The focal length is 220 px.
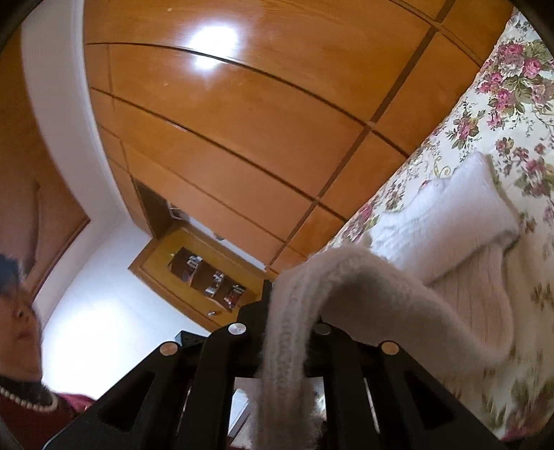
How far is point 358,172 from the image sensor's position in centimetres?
68.9

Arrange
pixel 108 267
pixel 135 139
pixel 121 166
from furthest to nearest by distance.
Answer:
pixel 108 267, pixel 121 166, pixel 135 139

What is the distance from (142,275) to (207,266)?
91.7 cm

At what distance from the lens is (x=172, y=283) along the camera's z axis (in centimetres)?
252.8

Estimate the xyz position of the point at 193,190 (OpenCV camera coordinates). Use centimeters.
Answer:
(-50.9, -21.4, 126.3)

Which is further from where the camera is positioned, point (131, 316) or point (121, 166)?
point (131, 316)

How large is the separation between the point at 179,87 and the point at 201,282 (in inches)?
94.55

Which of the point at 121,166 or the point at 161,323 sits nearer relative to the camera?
the point at 121,166

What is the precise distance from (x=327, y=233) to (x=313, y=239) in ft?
0.31

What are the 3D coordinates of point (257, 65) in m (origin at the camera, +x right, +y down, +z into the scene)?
(-0.060, -0.503, 0.558)

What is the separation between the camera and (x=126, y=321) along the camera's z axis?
209.7 centimetres

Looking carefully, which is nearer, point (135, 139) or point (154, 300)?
point (135, 139)

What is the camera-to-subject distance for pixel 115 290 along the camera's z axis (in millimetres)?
2233

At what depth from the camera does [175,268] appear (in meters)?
2.63

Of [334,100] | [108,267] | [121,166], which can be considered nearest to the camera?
[334,100]

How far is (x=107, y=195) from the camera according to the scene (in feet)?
7.33

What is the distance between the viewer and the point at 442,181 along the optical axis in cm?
26.9

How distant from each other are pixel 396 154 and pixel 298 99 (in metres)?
0.34

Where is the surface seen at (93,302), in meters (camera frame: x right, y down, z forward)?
(-2.463, 1.008, 2.031)

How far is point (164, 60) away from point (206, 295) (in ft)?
8.39

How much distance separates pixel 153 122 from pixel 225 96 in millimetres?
566

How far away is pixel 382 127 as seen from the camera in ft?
1.76

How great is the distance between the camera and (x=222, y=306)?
2590 millimetres
